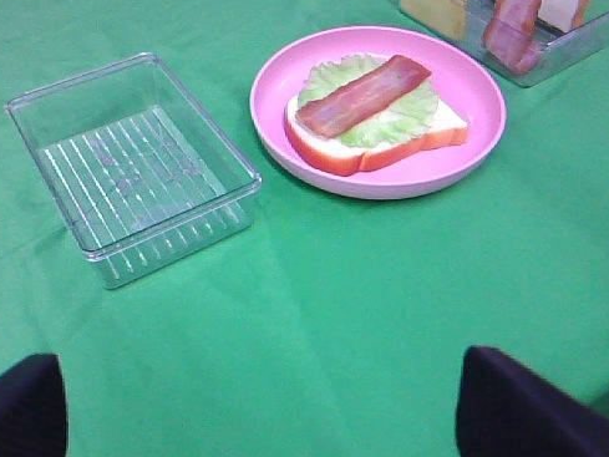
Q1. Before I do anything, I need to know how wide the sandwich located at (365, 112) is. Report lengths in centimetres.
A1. About 13.1 cm across.

